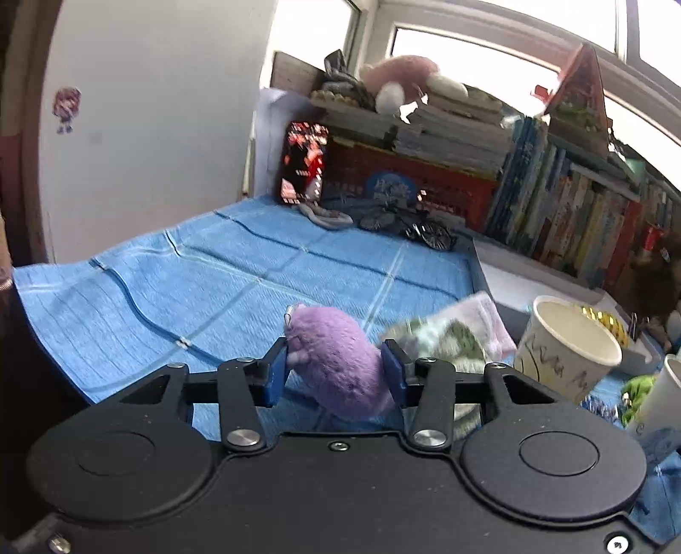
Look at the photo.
* **distance camera to pixel (493, 399) (inches):** 3.0
* **depth of the purple plush at pixel (336, 362) (inches):** 5.2
* **pixel (235, 352) / the purple plush at pixel (336, 362) distance (inches):** 4.4
* **lens-to-blue-clothed tabletop at pixel (170, 298) distance (inches):** 9.8
